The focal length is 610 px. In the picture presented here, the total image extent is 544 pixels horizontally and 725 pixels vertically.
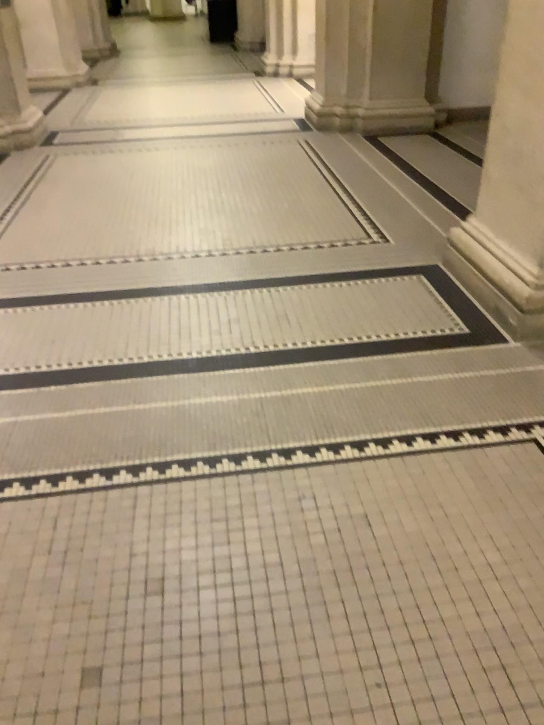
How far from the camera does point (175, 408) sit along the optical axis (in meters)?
2.18

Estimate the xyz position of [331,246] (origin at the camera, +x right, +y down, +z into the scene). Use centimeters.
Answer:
(35, -62, 346)

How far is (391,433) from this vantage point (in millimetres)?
2010

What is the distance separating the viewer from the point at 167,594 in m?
1.51

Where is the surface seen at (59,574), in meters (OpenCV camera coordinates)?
(-0.54, 0.57, 1.57)

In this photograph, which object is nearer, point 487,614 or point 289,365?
point 487,614

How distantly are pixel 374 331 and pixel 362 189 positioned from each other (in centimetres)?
208

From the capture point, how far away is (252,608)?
1470mm

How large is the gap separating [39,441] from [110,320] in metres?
0.86

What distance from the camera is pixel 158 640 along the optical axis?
1.40 m

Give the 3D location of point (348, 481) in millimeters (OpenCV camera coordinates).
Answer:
(234, 383, 1834)

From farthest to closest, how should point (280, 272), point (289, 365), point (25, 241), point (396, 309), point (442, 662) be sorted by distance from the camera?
point (25, 241) → point (280, 272) → point (396, 309) → point (289, 365) → point (442, 662)

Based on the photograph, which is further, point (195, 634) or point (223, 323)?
point (223, 323)

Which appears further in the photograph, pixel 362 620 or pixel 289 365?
pixel 289 365

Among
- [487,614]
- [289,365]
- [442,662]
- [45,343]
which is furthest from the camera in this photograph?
[45,343]

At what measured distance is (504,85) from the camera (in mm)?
2574

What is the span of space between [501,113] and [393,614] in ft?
6.98

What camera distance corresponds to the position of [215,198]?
428cm

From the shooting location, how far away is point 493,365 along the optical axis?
235cm

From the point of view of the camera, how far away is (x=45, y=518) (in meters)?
1.74

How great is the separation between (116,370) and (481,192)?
1.82 m

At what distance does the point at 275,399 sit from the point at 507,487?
0.83 m

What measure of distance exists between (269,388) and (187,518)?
686mm
